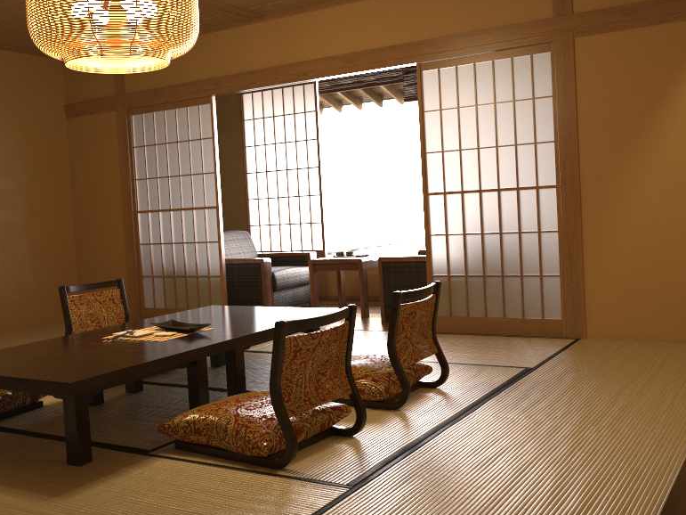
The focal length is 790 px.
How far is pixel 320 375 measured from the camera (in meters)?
3.05

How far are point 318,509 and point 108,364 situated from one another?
3.83ft

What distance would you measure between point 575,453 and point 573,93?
2.87m

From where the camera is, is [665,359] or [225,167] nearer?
[665,359]

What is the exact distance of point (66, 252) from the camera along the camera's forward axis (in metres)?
7.50

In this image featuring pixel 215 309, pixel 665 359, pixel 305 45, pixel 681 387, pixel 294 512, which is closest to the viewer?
pixel 294 512

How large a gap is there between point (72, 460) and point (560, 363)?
2.69 metres

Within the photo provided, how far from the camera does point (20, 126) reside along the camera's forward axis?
7071 millimetres

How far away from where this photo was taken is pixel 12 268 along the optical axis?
6981 mm

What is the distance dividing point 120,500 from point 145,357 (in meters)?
0.76

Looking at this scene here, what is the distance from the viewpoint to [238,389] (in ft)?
12.8

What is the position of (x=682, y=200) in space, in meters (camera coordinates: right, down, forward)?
(2.05, -0.35, 4.81)

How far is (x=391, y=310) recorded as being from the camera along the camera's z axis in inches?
142

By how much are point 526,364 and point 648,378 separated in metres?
0.69

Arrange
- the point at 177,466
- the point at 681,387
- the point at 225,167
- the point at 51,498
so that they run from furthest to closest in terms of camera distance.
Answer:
the point at 225,167 → the point at 681,387 → the point at 177,466 → the point at 51,498

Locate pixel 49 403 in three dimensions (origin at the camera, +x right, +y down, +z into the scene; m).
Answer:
(-1.54, 0.76, 4.12)

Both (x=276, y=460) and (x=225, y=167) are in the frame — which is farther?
(x=225, y=167)

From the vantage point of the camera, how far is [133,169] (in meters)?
7.14

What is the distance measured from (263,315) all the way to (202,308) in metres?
0.65

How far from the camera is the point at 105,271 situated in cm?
740

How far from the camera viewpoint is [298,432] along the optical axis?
10.0ft

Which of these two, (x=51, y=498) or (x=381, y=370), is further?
(x=381, y=370)

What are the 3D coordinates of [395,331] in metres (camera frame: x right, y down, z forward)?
(0.24, 0.34, 3.61)
